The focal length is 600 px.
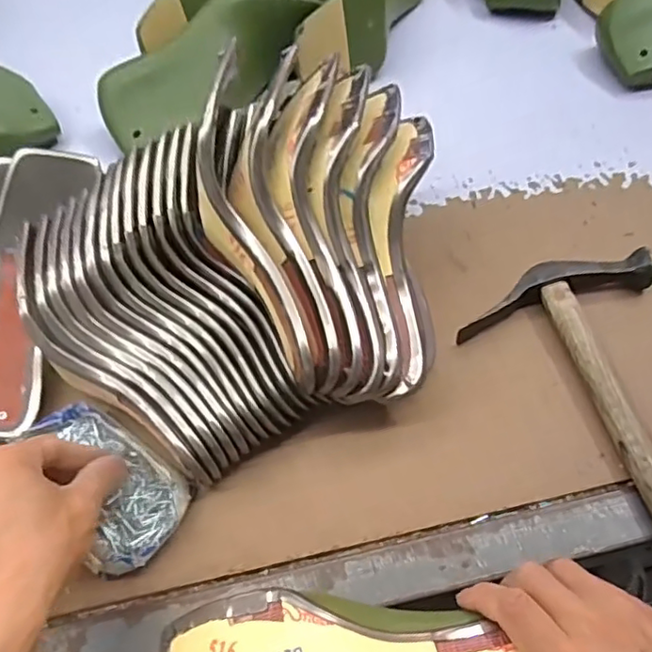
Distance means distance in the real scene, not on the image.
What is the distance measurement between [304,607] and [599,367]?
0.888 ft

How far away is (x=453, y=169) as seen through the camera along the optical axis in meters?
0.577

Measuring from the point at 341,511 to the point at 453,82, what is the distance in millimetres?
472

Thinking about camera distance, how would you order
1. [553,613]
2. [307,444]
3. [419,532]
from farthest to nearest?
1. [307,444]
2. [419,532]
3. [553,613]

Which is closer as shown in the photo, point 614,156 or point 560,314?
point 560,314

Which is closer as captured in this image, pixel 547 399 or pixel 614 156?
pixel 547 399

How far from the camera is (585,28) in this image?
0.679m

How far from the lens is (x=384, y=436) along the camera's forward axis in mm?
418

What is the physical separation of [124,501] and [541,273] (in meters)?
0.343

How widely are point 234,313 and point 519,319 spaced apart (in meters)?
0.218

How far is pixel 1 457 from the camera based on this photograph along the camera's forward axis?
12.84 inches

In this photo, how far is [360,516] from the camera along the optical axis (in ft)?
1.242

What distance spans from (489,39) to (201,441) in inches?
21.67

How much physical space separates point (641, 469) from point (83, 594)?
0.368 meters

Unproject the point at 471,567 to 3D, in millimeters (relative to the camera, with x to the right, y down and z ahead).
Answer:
(93, 154, 349)

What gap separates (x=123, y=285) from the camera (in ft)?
1.451

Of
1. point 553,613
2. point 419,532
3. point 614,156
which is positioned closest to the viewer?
point 553,613

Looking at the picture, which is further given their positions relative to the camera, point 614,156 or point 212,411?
point 614,156

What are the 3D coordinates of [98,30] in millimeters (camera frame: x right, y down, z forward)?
(-249, -313, 793)

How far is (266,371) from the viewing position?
412 mm

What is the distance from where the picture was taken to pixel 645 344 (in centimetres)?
44.9

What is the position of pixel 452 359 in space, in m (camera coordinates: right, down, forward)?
(0.098, 0.030, 0.454)

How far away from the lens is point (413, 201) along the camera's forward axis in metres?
0.560
